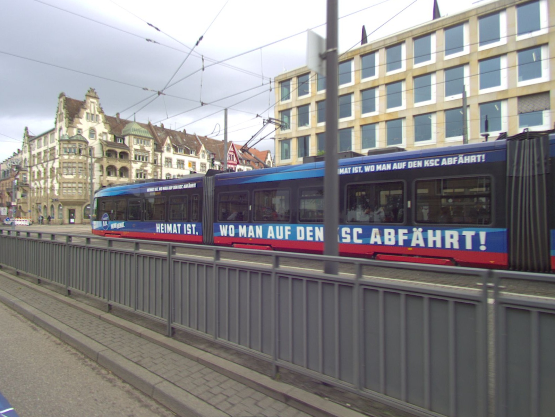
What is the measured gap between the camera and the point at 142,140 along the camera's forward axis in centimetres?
7056

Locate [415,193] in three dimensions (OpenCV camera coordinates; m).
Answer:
(3.78, -0.40, 9.82)

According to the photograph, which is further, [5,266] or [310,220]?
[310,220]

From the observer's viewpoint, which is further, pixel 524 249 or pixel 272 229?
pixel 272 229

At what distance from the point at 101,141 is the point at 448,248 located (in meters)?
70.1

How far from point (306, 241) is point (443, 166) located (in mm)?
4687

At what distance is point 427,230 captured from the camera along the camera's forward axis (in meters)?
9.46

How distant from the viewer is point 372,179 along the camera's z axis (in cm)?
1054

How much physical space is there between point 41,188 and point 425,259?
266 feet

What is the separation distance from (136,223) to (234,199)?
6.11m

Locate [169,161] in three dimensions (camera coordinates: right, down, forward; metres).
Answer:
(-24.89, -10.44, 78.30)

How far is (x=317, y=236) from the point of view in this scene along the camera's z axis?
11528 millimetres

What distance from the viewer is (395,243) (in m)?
10.0

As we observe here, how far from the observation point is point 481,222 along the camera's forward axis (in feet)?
28.7

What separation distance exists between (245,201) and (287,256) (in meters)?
4.72

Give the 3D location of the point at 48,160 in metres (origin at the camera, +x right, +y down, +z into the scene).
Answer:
(-47.00, -9.48, 67.69)

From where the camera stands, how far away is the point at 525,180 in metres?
8.37

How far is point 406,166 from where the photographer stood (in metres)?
9.90

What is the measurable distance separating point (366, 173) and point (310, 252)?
3173 mm

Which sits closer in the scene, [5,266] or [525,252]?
[5,266]

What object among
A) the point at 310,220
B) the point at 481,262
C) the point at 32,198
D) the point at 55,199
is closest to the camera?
the point at 481,262

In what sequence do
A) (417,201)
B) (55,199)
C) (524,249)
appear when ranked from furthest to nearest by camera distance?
(55,199)
(417,201)
(524,249)

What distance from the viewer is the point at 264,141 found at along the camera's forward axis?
49.5 feet
